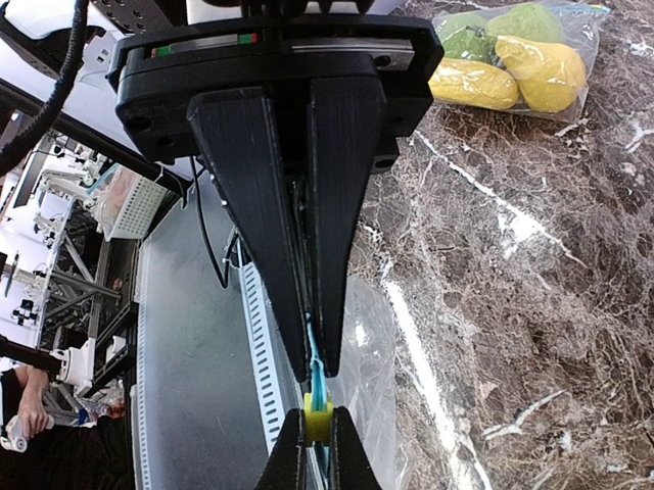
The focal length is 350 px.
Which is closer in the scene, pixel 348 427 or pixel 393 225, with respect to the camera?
pixel 348 427

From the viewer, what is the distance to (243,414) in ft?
1.303

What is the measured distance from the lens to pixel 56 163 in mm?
973

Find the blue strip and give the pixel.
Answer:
[315, 383]

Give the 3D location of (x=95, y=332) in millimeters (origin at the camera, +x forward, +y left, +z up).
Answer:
(2856, 2148, -841)

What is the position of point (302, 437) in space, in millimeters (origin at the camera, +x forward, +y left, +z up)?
(78, 4, -48)

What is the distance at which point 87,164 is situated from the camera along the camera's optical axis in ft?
3.406

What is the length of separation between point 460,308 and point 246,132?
25.9cm

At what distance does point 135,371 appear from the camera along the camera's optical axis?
2.128 feet

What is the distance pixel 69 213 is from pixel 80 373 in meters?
3.191

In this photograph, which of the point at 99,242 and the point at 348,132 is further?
the point at 99,242

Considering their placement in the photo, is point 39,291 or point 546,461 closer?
point 546,461

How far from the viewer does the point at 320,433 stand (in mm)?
87

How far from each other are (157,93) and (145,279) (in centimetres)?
79.2

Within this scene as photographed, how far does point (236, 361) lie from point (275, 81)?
0.423 metres

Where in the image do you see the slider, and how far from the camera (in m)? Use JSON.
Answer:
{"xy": [318, 413], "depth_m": 0.089}

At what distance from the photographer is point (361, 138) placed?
0.271 ft

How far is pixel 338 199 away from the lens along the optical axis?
0.084 m

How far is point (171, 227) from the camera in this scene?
767 mm
